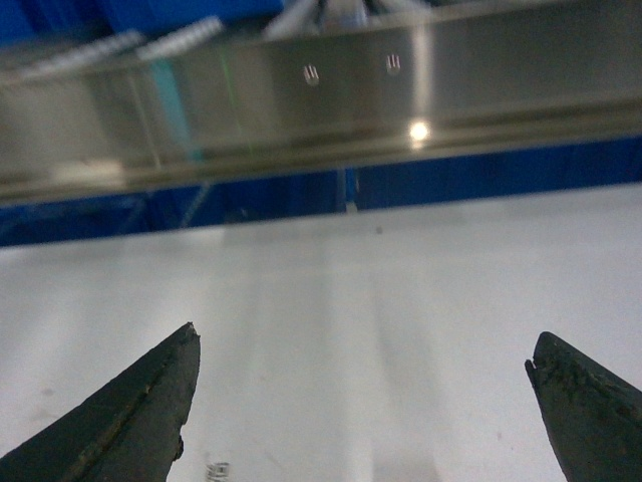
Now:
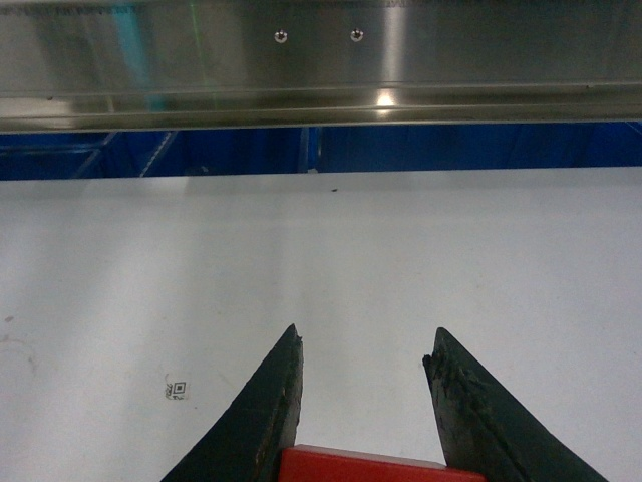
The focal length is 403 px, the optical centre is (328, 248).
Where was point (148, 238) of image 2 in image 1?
[187, 296]
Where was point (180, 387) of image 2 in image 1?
[222, 469]
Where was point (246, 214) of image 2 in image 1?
[286, 263]
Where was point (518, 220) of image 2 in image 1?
[592, 250]
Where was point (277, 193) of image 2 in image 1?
[317, 238]
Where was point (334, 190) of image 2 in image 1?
[378, 230]
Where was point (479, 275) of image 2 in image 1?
[556, 318]
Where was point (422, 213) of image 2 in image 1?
[479, 249]
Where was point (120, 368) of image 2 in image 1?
hidden
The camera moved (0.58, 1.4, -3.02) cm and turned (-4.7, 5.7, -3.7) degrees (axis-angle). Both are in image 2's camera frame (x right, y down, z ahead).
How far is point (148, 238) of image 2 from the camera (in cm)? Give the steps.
Same point in image 1: (187, 296)
Lens distortion: small
Corrected for the turn = (187, 296) rotated by (4.7, -5.7, 3.7) degrees = (139, 253)
Shift in y = 253 - 238 = 15 px
Pixels from centre = 253 - 248 = 5 px
Depth = (focal length * move down - pixels from centre * move ahead) / shift = (403 * 1.4 - 5 * (-3.02)) / 15 = (564.2 - (-15.1)) / 15 = 579.3 / 15 = 38.6 cm
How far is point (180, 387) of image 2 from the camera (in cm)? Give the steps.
Same point in image 1: (222, 469)
Lens distortion: small
Corrected for the turn = (222, 469) rotated by (4.7, -5.7, 3.7) degrees = (170, 426)
Shift in y = 426 - 387 = 39 px
Pixels from centre = 426 - 248 = 178 px
Depth = (focal length * move down - pixels from centre * move ahead) / shift = (403 * 1.4 - 178 * (-3.02)) / 39 = (564.2 - (-537.56)) / 39 = 1101.76 / 39 = 28.3 cm
